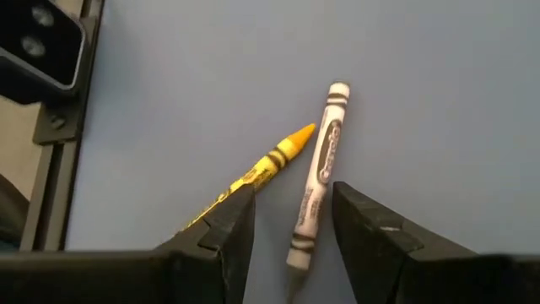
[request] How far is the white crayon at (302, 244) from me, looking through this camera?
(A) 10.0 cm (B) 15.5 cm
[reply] (A)
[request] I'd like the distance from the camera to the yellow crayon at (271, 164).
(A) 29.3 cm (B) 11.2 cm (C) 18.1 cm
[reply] (B)
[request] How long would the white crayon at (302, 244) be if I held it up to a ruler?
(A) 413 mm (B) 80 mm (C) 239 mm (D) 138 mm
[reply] (B)
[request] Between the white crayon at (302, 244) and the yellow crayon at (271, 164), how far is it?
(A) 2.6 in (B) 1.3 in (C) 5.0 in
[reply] (B)
